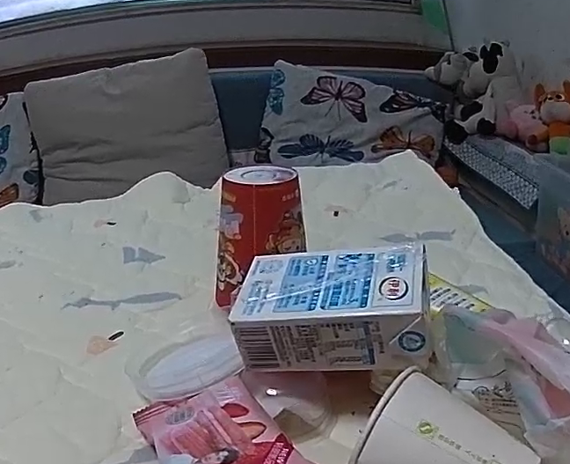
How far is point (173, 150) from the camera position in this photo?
1.65 meters

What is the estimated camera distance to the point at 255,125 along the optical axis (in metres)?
1.77

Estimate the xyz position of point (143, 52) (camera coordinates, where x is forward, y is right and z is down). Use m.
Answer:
(2.201, -0.579, -0.794)

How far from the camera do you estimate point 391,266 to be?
301 millimetres

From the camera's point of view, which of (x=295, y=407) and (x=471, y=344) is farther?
(x=295, y=407)

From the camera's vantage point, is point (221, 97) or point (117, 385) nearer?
point (117, 385)

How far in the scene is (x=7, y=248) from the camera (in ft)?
1.87

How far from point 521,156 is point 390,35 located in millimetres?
1220

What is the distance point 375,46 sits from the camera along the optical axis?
216.8cm

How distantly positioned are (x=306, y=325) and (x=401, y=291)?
53 millimetres

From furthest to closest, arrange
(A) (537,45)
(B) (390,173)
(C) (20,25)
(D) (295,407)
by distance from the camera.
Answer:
1. (C) (20,25)
2. (A) (537,45)
3. (B) (390,173)
4. (D) (295,407)

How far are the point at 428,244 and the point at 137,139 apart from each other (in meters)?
1.25

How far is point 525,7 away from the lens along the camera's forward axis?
1628 millimetres

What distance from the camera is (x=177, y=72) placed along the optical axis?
1647 mm

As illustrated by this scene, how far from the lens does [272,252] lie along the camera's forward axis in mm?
389

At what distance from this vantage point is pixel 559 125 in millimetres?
1466

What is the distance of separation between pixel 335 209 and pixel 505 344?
40.0 centimetres

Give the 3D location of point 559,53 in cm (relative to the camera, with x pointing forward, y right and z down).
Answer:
(149.2, 86.0, -59.8)

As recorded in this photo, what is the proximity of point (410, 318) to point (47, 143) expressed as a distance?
5.323 feet

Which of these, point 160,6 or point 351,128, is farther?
point 160,6

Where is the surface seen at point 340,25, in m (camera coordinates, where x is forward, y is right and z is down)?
(2.420, 0.274, -0.976)

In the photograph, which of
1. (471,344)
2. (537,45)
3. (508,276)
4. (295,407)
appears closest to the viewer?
(471,344)

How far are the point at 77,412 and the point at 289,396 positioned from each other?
141 millimetres
